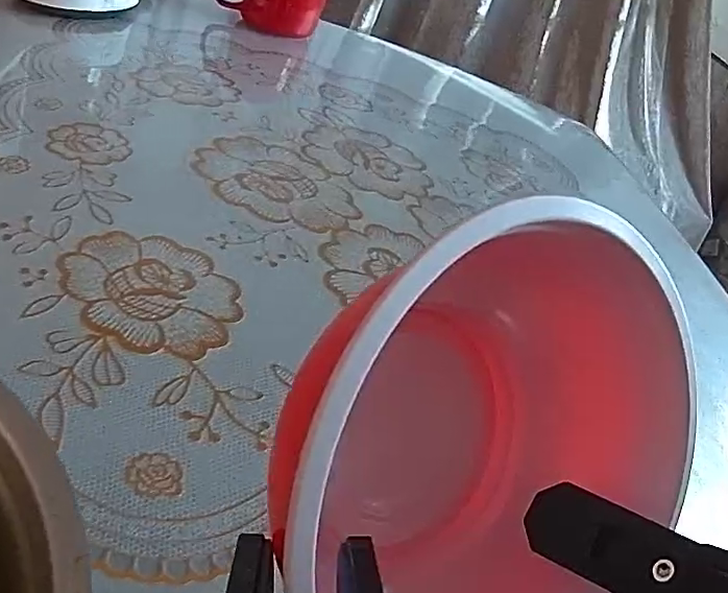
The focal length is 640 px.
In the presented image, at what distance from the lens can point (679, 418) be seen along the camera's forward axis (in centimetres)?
14.7

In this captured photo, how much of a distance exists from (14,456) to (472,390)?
0.404 feet

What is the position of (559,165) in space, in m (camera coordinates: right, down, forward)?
(0.228, -0.156, 0.715)

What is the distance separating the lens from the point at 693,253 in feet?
2.37

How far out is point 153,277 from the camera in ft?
0.98

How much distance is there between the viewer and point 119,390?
0.24 metres

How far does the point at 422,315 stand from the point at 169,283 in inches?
7.22

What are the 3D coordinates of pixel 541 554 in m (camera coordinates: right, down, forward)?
(0.043, 0.060, 0.139)

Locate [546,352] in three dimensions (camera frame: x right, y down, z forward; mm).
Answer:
(47, 13, 160)

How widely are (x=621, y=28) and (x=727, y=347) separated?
138.6 cm

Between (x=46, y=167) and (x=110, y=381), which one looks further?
(x=46, y=167)

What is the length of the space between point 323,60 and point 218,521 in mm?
561

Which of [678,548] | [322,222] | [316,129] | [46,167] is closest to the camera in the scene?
[678,548]

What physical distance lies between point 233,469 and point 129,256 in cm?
13.0

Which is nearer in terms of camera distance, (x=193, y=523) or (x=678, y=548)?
(x=678, y=548)

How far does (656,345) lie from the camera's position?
14.6 centimetres

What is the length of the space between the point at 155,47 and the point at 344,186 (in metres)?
0.24

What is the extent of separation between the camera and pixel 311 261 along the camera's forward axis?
362 millimetres

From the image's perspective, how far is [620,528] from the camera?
0.13 m

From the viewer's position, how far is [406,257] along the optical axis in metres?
0.41

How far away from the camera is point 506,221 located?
0.362ft

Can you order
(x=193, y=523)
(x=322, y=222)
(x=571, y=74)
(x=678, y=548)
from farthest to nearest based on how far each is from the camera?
(x=571, y=74) → (x=322, y=222) → (x=193, y=523) → (x=678, y=548)

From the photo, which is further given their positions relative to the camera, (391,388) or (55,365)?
(55,365)
